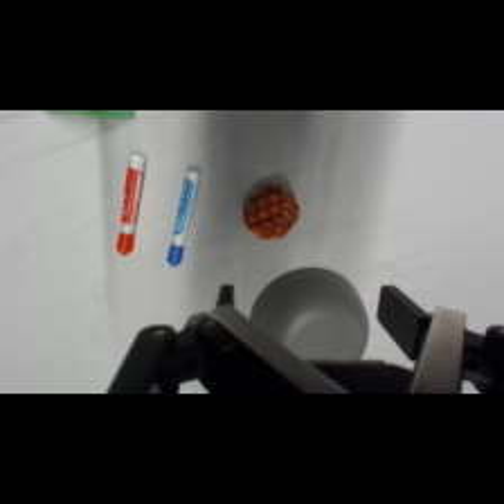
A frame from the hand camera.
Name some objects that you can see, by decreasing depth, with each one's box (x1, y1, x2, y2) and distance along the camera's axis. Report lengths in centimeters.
1. gray bowl: [252, 268, 369, 362]; 35.6 cm
2. blue marker: [169, 169, 200, 268]; 32.2 cm
3. red marker: [117, 153, 146, 256]; 31.4 cm
4. orange textured ball: [245, 184, 299, 241]; 31.0 cm

